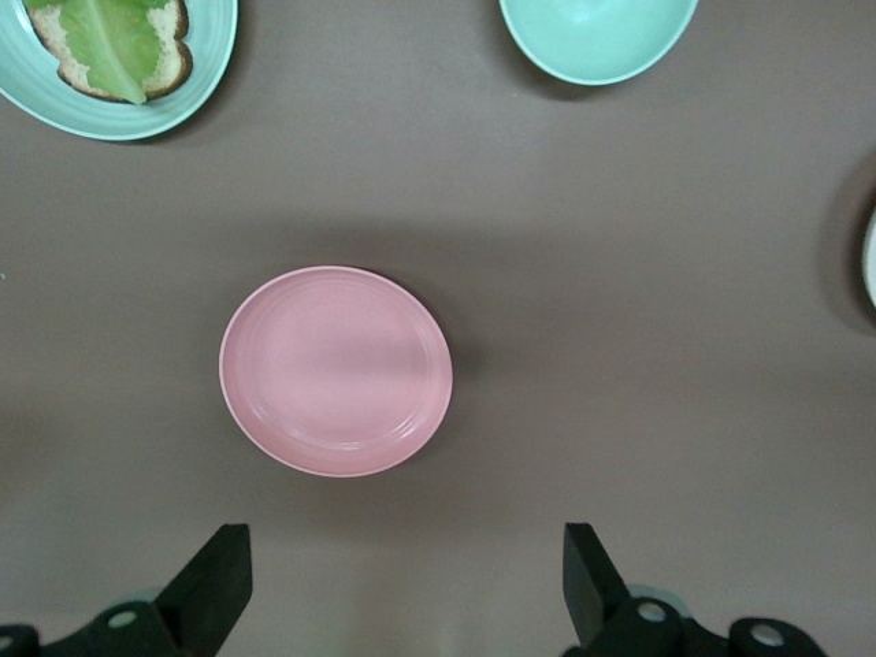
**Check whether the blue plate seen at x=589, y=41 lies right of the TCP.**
Yes.

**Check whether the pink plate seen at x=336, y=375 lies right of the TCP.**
No.

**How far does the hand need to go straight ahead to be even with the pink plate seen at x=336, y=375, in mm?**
318 millimetres in the pointing direction.

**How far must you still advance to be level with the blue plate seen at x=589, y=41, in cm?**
Looks like 24.0 centimetres.

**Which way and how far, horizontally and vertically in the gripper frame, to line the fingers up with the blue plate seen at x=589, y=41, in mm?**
Move 116 millimetres to the right and 254 millimetres up.

